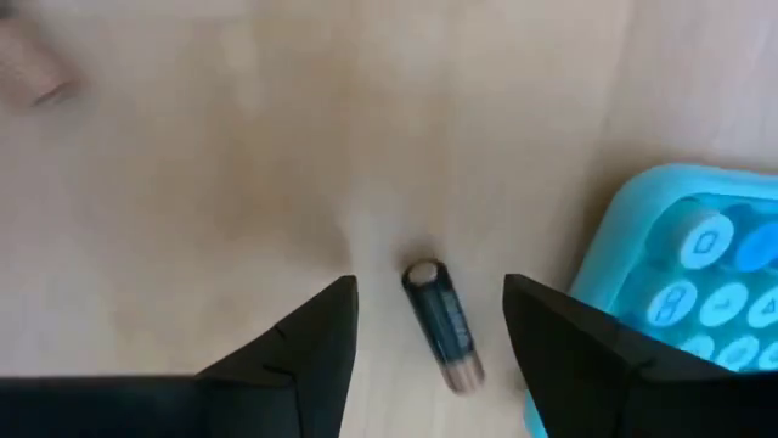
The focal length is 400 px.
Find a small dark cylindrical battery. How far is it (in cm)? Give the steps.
Location: (428, 285)
Edge pixels: (426, 334), (464, 317)
Size in pixels = √((464 - 426)² + (334 - 317)²) = 42 px
Real size ≈ 1.2 cm
Distance from the camera = focal length · real size / size in pixels = 400 · 1.2 / 42 = 11.4 cm
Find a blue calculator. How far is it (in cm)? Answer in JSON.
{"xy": [678, 271], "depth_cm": 10.2}
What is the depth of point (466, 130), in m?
0.10
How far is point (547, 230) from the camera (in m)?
0.12
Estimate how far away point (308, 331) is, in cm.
7.2
